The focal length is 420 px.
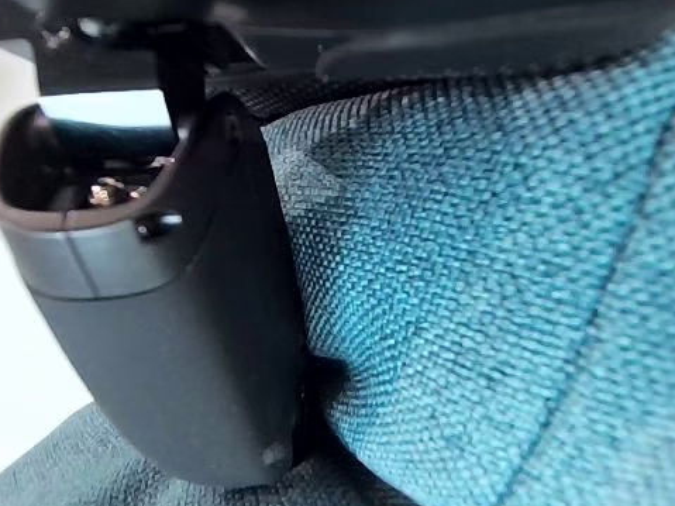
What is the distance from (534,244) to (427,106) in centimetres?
2.5

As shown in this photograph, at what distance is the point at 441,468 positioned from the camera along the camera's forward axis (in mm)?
63

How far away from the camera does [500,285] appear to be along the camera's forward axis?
57mm

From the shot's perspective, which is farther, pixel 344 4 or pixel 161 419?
pixel 161 419

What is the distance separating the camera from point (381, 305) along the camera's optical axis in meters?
0.064

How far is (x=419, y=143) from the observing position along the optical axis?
2.44 inches

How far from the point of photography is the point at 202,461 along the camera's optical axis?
7.3cm

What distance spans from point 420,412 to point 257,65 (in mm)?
57

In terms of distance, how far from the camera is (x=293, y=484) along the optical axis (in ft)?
0.250

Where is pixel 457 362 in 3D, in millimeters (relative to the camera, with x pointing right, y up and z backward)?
(17, -15, -60)

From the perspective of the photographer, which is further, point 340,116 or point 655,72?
point 340,116

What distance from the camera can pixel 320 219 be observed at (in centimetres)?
6.9

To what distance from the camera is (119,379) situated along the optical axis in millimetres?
65

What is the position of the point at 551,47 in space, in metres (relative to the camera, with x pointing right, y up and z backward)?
(0.025, 0.024, -0.048)

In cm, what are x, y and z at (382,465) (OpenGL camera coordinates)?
(0.7, -3.3, -6.8)

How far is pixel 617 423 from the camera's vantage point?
52 mm

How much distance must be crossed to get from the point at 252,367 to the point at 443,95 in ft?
0.163

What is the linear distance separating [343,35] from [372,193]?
2.3 cm

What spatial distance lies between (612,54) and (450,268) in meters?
0.033

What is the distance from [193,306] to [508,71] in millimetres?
52
